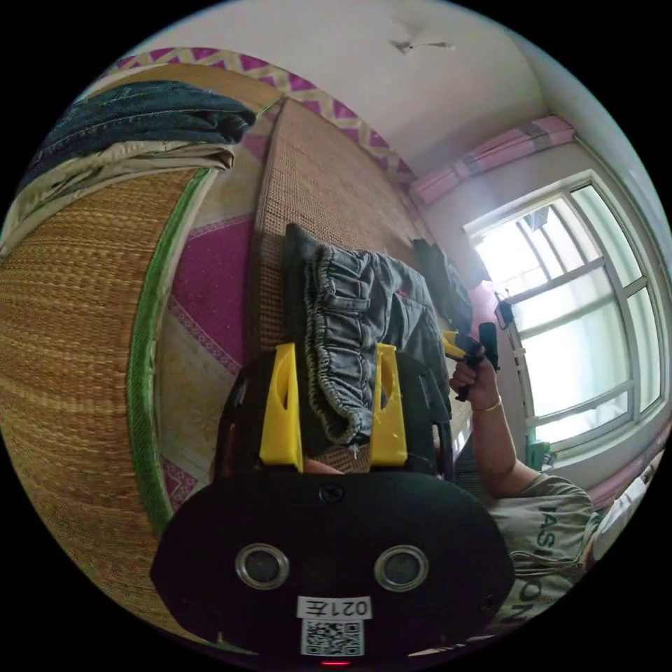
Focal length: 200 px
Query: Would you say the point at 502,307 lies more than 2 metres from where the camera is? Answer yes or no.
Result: No
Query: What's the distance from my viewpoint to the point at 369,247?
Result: Around 0.471 metres
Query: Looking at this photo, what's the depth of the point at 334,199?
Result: Around 0.436 metres
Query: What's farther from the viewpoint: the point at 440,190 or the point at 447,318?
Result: The point at 440,190
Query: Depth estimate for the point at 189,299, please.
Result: Around 0.165 metres
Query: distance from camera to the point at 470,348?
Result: Around 0.345 metres
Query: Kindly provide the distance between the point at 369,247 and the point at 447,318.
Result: Around 0.460 metres
